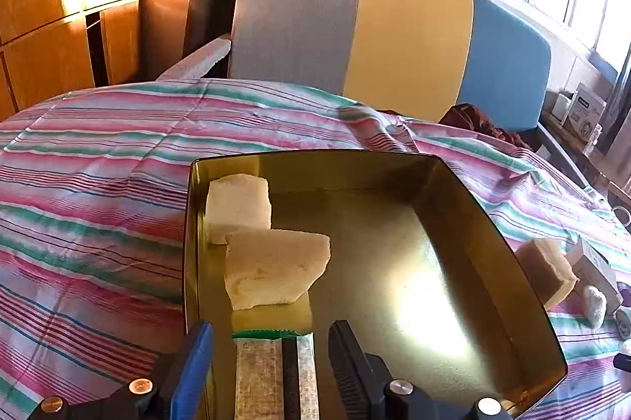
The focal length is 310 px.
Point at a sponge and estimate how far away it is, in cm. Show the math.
Location: (239, 203)
Endpoints: (205, 212), (269, 203)
Size in pixels = sqrt((269 - 205)^2 + (212 - 203)^2) = 65 px
Actual size: about 5.5 cm
Depth = focal length * actual size / size in pixels = 310 * 5.5 / 65 = 26.2 cm
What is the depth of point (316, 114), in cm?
44.6
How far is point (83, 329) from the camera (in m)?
0.208
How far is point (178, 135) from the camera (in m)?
0.391
